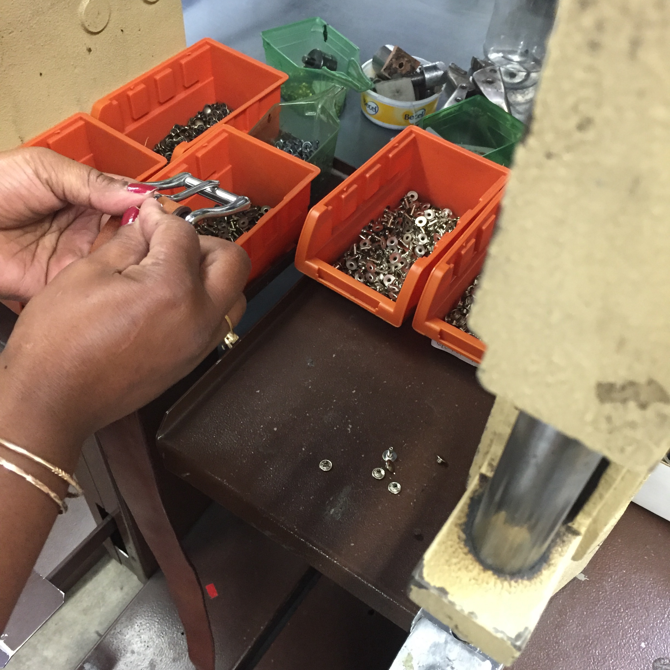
The spot at pixel (601, 241) and the steel buckle seen at (206, 191) sit about 299 millimeters from each other.
The image puts the orange plastic bin seen at (384, 190) at a depth of 597 millimeters.
Depth-wise, of the steel buckle and the spot at pixel (126, 82), the nearer is the steel buckle.
